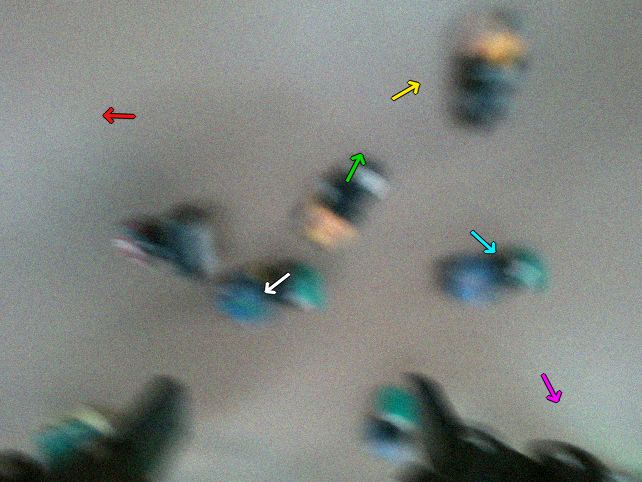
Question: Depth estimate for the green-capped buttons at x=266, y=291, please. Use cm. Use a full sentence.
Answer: The distance from the camera to the green-capped buttons at x=266, y=291 is 31.7 cm.

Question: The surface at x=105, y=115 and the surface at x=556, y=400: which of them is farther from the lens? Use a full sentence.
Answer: From the camera's viewpoint, the farther of the surface at x=105, y=115 and the surface at x=556, y=400 is the surface at x=556, y=400.

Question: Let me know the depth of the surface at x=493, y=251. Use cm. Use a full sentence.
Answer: Along the camera's viewing axis, the surface at x=493, y=251 is 36.2 cm out.

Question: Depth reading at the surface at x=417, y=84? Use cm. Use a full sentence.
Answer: In this image, the depth of the surface at x=417, y=84 is roughly 29.2 cm.

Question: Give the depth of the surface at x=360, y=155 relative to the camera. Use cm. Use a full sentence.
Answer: As far as I can tell, the surface at x=360, y=155 is 30.9 cm from the camera.

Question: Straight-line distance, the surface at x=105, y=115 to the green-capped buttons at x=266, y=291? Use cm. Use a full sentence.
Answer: distance from the surface at x=105, y=115 to the green-capped buttons at x=266, y=291 is roughly 17.5 cm

